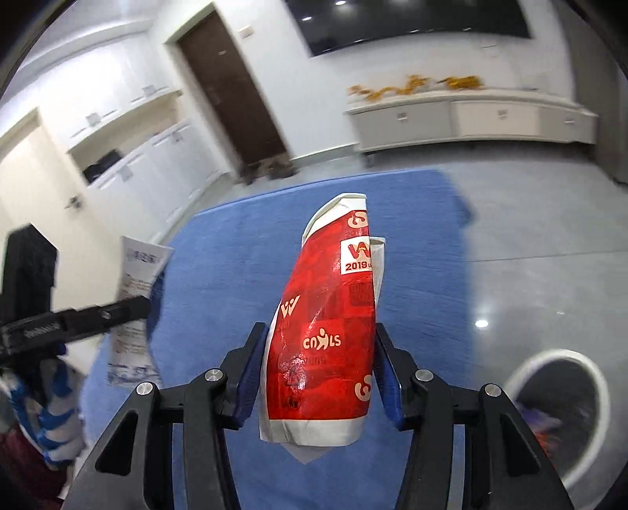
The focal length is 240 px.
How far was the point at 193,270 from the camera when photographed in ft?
1.20

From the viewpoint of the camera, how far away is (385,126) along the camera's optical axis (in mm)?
1193

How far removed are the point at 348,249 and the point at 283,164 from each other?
1965 millimetres

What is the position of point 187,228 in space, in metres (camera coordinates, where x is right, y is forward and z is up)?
(-0.319, 0.528, 0.097)

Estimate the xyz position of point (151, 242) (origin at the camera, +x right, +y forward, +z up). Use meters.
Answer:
(-1.468, 1.768, 0.224)

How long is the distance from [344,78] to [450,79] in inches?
27.06

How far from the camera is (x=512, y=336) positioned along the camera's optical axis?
18.65 inches

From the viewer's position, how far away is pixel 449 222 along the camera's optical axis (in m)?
0.24

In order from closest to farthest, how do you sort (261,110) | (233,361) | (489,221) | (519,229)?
(233,361) < (519,229) < (489,221) < (261,110)

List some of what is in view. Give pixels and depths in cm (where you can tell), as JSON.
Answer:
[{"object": "crushed red paper cup", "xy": [329, 325], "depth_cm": 8.2}, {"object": "white-rimmed trash bin", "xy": [557, 411]}]

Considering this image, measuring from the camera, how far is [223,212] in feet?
1.61

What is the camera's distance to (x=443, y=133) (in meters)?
1.11

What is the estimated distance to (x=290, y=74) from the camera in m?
1.29

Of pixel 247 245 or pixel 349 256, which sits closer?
pixel 349 256

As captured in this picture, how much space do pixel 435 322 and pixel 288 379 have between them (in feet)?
0.45

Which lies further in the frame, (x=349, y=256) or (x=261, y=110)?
(x=261, y=110)

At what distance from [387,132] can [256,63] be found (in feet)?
3.61

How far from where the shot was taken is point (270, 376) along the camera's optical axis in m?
0.08
